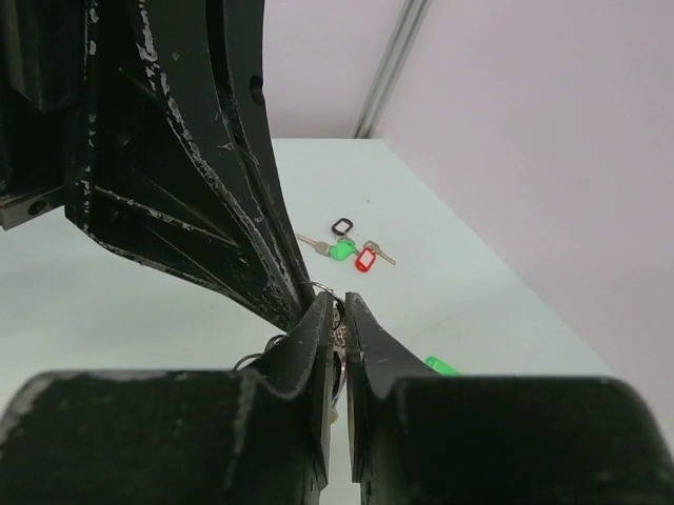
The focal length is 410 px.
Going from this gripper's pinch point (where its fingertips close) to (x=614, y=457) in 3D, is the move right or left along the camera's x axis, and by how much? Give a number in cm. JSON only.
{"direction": "right", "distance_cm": 2.1}

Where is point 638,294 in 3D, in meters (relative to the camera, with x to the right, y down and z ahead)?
(0.389, 0.051, 0.534)

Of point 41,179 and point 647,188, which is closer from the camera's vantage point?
point 41,179

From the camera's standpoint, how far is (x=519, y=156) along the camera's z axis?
0.631m

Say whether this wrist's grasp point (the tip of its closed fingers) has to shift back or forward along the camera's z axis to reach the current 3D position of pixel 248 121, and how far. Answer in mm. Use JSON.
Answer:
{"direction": "back", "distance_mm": 24}

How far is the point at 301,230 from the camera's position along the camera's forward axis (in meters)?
0.568

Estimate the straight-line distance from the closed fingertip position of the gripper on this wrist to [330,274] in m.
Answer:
0.376

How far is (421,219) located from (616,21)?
1.185 feet

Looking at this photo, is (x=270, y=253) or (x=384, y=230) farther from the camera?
(x=384, y=230)

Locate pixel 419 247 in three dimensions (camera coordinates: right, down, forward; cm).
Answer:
(12.0, -1.1, 63.4)

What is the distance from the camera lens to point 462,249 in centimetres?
67.1

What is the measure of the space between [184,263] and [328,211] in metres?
0.475

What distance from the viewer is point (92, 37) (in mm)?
98

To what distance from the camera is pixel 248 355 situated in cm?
40.2

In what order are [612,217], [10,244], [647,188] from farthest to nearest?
[612,217], [647,188], [10,244]

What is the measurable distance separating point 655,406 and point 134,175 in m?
0.669

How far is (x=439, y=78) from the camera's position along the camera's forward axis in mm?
724

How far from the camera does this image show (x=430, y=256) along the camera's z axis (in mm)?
628

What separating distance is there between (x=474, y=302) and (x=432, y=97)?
0.389 metres

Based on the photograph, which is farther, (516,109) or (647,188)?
(516,109)

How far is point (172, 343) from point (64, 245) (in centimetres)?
16.1

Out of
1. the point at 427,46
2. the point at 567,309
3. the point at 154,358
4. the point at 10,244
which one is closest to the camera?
the point at 154,358

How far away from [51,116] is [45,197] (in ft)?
0.086

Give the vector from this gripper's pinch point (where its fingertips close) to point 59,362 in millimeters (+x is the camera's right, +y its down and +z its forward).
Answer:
(-233, 72, 188)

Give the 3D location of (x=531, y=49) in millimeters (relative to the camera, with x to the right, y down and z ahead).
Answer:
(274, -297, 589)

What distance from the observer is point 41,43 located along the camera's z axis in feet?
0.304

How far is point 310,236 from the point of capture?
566 mm
